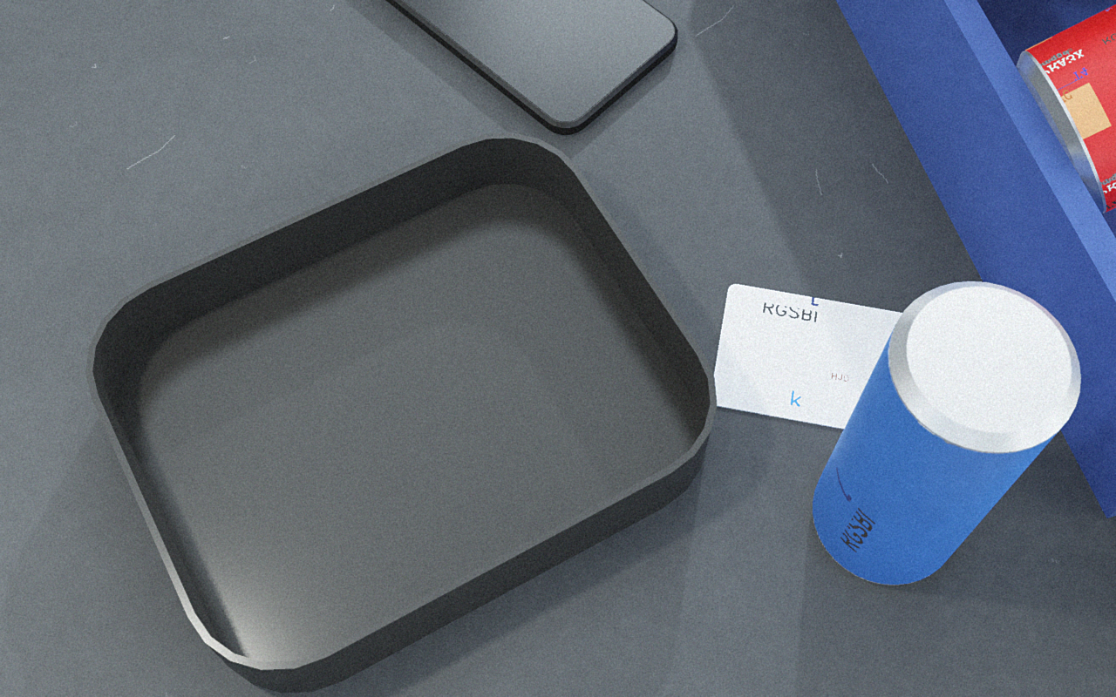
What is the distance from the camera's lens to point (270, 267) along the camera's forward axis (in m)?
0.52

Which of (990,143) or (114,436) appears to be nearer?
(114,436)

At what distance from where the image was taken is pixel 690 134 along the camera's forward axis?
0.56m

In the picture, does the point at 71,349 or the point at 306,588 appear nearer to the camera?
the point at 306,588

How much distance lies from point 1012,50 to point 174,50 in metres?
0.37

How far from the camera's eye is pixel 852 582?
0.48m

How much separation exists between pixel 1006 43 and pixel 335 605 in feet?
1.22

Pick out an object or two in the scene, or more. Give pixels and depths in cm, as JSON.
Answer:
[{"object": "tray", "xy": [398, 408], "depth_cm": 50.3}, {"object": "can", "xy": [943, 429], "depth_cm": 36.0}]

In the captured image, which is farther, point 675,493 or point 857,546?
point 675,493

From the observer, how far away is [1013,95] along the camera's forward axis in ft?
1.57

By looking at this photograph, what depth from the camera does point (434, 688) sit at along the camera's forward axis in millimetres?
459

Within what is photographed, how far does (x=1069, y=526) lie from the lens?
485mm

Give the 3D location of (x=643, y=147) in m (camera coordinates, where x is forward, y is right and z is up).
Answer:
(0.560, 0.036, 0.085)

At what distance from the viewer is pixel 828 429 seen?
19.79 inches

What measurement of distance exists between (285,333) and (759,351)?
185 mm

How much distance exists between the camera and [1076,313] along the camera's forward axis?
46.8cm

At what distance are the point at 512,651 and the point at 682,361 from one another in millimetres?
123

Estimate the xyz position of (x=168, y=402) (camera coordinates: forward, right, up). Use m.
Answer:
(0.504, -0.148, -0.020)
